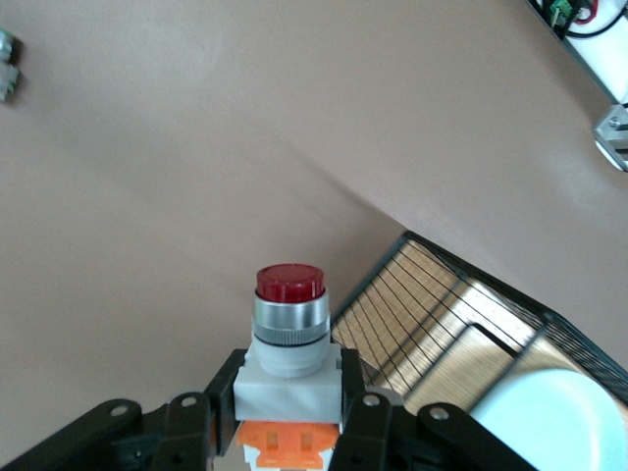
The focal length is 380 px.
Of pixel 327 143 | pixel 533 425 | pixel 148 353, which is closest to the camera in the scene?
pixel 533 425

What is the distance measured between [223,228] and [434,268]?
23.4cm

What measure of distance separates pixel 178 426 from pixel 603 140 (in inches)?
21.62

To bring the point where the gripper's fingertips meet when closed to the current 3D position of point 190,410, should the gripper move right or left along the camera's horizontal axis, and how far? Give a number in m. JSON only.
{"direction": "left", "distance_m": 0.027}

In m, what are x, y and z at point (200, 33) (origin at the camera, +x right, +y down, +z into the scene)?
(-0.120, -0.213, 0.390)

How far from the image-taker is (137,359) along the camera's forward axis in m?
0.458

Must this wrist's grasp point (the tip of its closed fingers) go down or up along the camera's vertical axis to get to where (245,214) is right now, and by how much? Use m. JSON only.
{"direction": "up", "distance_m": 0.091}

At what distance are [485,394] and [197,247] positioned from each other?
329 millimetres

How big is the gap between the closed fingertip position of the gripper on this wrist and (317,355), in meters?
0.034

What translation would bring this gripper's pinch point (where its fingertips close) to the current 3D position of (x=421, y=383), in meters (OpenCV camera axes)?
(0.087, 0.043, 0.114)

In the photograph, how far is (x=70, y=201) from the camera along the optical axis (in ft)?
1.350

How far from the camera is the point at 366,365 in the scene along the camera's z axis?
0.353 m

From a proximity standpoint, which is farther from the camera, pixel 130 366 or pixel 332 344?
pixel 130 366

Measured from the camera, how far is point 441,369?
0.272 meters

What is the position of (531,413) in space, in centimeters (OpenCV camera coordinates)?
(19.1, 15.5, 33.6)

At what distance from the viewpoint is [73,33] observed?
0.377 metres

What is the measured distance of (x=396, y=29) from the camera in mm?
409

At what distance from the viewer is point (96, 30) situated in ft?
1.244

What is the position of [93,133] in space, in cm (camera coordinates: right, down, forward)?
(-23.6, -11.2, 39.9)

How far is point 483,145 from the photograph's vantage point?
447 mm

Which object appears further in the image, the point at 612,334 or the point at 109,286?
the point at 612,334

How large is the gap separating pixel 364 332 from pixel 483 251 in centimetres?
19.6

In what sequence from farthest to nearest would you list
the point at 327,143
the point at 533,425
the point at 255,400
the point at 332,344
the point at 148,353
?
the point at 148,353, the point at 327,143, the point at 533,425, the point at 332,344, the point at 255,400

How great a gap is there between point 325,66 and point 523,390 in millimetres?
371

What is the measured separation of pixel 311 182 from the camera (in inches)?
17.12

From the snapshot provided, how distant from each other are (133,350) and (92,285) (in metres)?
0.093

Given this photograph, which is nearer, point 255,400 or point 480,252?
point 255,400
